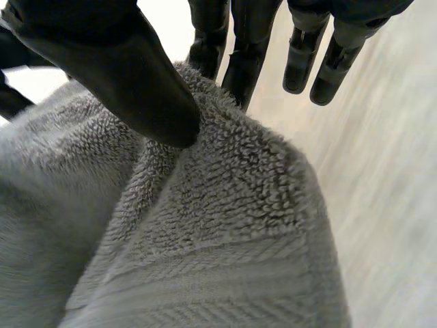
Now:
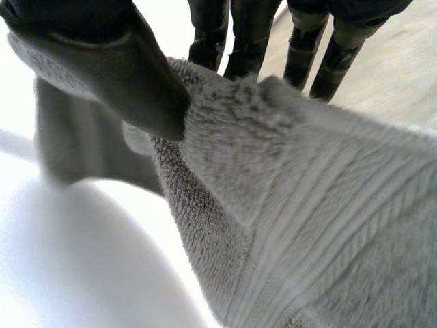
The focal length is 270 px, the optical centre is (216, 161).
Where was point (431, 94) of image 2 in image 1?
[365, 71]
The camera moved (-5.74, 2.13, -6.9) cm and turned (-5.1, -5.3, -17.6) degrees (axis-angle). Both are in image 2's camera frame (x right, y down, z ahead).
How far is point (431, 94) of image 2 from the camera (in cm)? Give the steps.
Match in image 1: (365, 71)
Lens distortion: small
With the camera's turn undone = (365, 71) rotated by (5.1, 5.3, 17.6) degrees = (430, 96)
Shift in y = 96 - 94 = 2 px, too small to triangulate
Estimated depth: about 60.1 cm
